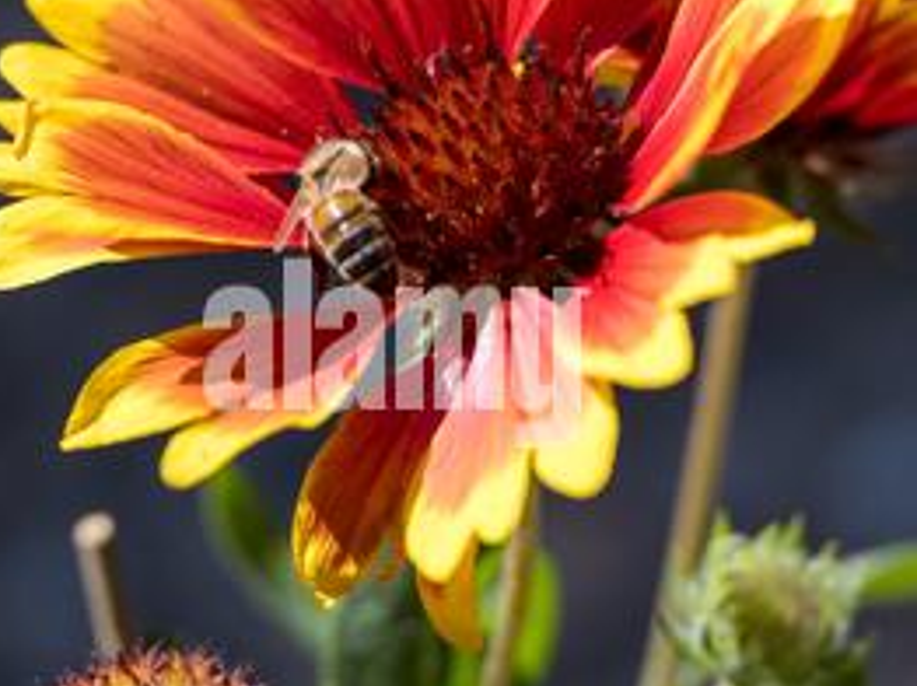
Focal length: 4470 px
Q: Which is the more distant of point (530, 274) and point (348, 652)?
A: Point (348, 652)
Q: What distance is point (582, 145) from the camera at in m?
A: 0.369 m
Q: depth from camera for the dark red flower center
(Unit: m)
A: 0.372 m
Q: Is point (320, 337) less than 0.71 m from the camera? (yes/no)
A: Yes
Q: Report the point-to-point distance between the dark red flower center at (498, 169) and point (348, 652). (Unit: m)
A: 0.068 m
